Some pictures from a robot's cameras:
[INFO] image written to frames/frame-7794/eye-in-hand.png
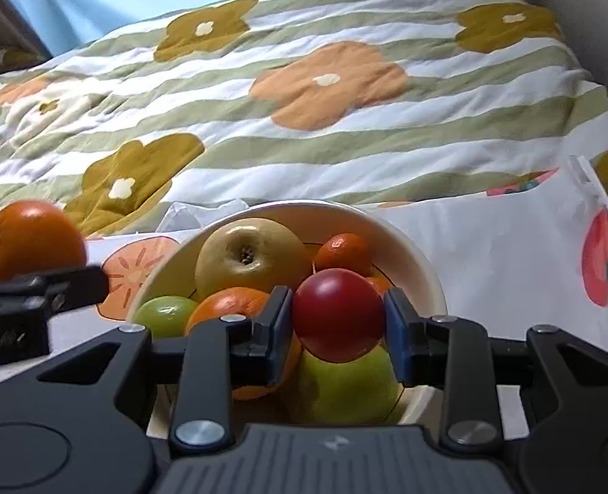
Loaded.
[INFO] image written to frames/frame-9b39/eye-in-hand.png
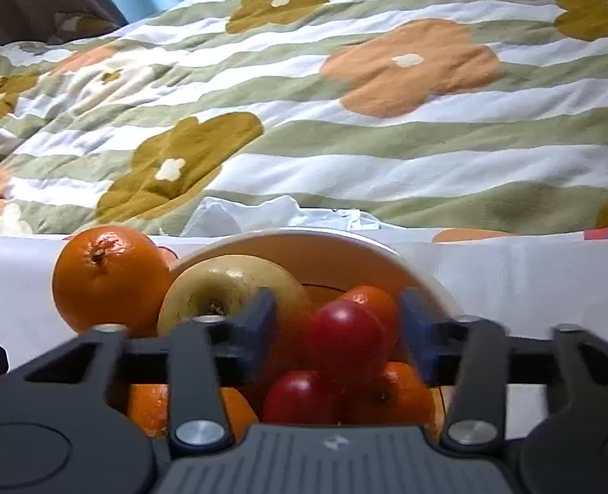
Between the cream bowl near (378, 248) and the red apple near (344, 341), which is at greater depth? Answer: cream bowl
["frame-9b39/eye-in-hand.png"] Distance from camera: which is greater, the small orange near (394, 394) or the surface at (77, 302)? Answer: surface at (77, 302)
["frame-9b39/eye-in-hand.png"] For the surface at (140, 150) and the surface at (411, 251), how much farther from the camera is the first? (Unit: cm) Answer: 52.9
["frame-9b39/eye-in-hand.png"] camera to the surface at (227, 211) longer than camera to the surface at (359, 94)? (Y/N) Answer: N
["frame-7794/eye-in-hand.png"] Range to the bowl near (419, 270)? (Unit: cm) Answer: 27.2
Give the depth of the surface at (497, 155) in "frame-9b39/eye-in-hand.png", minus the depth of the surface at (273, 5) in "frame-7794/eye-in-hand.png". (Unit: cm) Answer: -54.0
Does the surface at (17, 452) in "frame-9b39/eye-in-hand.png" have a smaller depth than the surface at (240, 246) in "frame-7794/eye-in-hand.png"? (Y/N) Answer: Y
